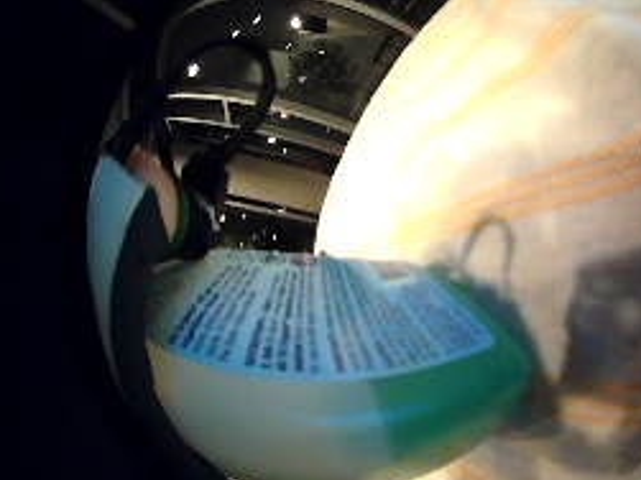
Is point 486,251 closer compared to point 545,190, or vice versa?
point 545,190

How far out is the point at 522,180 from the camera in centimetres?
4.3

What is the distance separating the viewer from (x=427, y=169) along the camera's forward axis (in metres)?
0.11

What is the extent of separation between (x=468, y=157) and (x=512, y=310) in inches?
3.12

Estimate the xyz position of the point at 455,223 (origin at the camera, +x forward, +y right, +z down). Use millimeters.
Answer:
(79, 66, -8)

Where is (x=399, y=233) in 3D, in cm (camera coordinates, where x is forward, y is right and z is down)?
(13.5, 5.8, -0.4)

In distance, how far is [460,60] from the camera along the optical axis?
8.1 cm

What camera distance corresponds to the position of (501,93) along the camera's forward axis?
50 millimetres

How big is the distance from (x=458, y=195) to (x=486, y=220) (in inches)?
0.98

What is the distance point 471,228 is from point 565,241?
0.144ft

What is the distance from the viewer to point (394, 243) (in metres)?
0.14

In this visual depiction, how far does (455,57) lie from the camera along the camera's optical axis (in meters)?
0.09

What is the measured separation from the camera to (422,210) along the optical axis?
0.11 meters

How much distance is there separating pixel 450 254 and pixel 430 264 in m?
0.02

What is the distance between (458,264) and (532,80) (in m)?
0.10

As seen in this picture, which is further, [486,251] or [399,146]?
[399,146]

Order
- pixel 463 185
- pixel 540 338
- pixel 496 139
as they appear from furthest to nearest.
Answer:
pixel 463 185 > pixel 496 139 > pixel 540 338

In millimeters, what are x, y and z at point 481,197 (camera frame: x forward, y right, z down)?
(65, 70, -19)

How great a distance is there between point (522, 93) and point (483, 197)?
0.192 ft

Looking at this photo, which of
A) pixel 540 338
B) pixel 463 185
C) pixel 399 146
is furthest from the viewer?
pixel 399 146

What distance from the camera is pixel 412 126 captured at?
0.14 m

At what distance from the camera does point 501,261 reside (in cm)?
5.1

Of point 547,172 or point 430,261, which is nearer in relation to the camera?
point 547,172
